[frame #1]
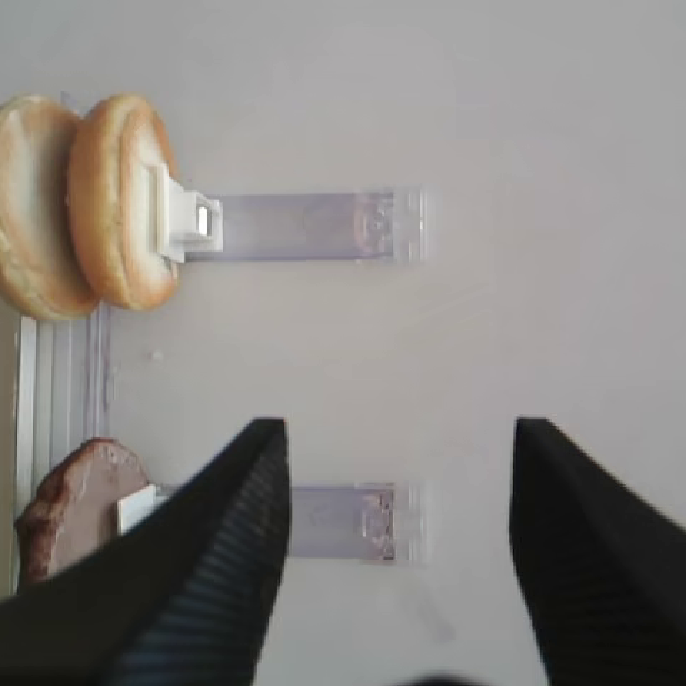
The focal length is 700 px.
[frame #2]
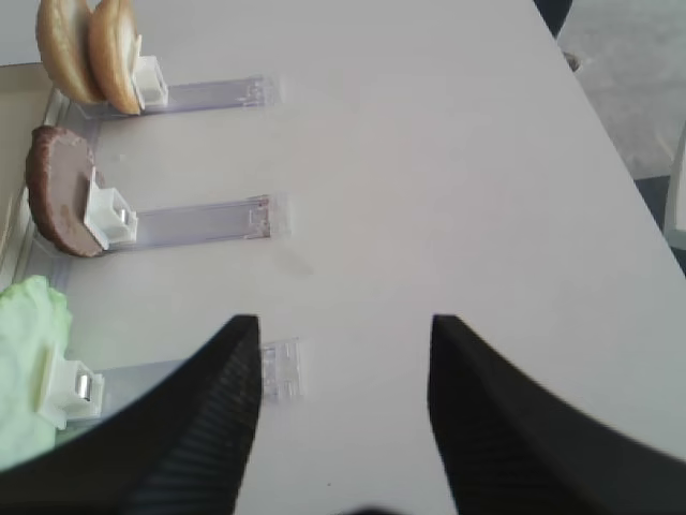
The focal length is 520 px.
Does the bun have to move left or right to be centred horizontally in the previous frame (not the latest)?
right
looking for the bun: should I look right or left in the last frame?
left
